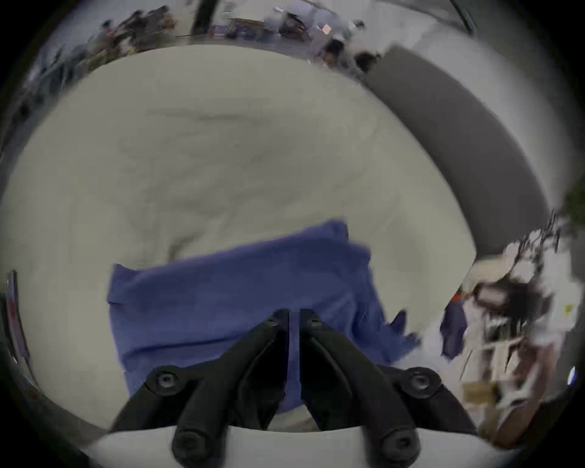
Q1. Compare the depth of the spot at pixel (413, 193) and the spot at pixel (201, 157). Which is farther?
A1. The spot at pixel (413, 193) sits farther back.

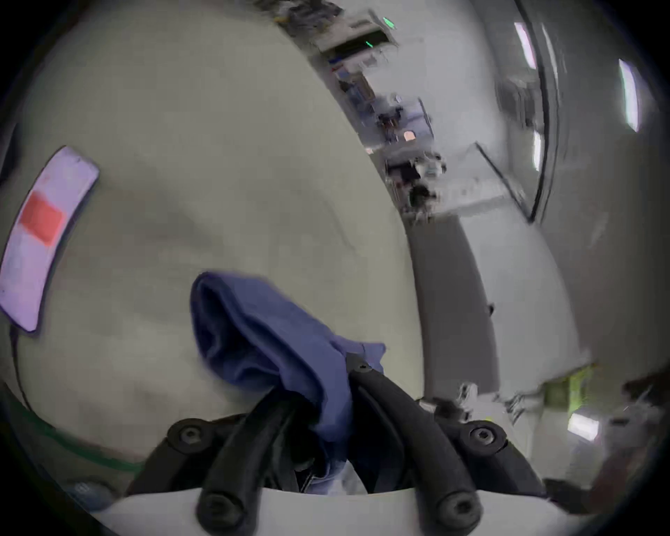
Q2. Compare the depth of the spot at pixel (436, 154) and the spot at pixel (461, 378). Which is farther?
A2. The spot at pixel (436, 154) sits farther back.

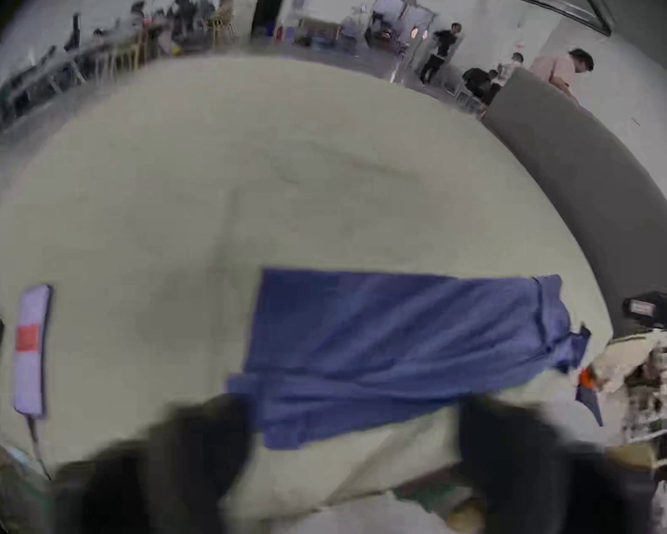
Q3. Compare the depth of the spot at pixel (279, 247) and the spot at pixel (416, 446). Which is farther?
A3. The spot at pixel (279, 247) sits farther back.

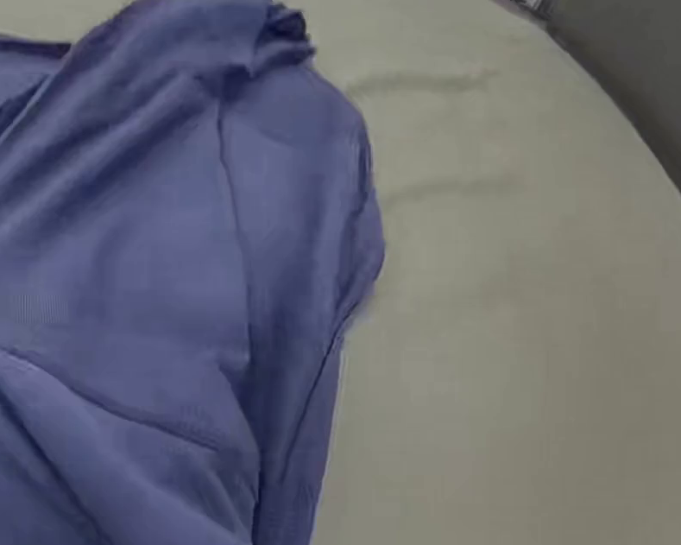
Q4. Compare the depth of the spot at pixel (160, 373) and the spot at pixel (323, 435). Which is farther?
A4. The spot at pixel (323, 435) sits farther back.

